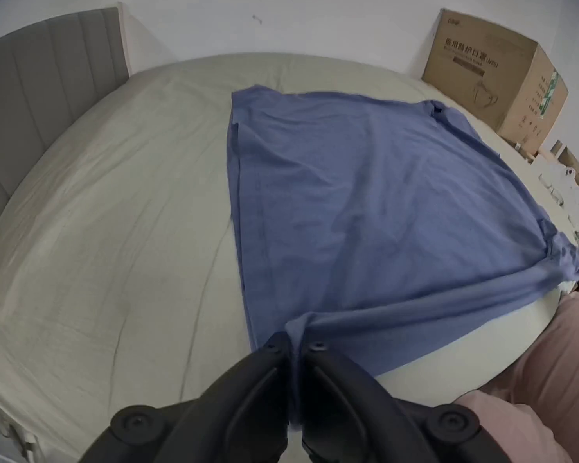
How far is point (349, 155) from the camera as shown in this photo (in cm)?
25.5

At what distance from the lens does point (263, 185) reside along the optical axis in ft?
0.684

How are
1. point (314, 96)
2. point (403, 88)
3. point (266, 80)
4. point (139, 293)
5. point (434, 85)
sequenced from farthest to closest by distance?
point (434, 85), point (403, 88), point (266, 80), point (314, 96), point (139, 293)

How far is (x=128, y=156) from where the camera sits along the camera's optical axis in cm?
23.6

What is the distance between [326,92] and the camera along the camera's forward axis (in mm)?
383

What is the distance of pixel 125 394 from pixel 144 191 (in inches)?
7.28

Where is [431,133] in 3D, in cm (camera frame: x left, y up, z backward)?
(-27.0, 19.1, -34.4)

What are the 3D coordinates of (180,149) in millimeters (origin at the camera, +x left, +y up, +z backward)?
(135, 103, -243)

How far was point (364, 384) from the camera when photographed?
0.058m

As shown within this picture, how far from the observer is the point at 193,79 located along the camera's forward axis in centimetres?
45.9

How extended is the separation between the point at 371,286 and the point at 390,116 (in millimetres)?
351

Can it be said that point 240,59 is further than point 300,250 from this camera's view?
Yes

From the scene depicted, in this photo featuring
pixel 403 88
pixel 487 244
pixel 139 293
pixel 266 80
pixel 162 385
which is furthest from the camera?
pixel 403 88

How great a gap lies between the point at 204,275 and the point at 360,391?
0.416 ft

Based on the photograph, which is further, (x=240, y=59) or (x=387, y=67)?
(x=387, y=67)

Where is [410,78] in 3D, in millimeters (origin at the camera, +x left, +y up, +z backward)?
(-603, 781, -840)

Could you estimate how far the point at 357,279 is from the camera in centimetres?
15.7

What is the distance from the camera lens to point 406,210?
0.206 meters

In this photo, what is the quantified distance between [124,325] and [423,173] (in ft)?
1.159

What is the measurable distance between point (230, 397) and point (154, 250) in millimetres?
142

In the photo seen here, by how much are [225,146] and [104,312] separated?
0.213m

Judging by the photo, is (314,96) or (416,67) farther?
(416,67)

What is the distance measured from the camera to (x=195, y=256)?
158 millimetres
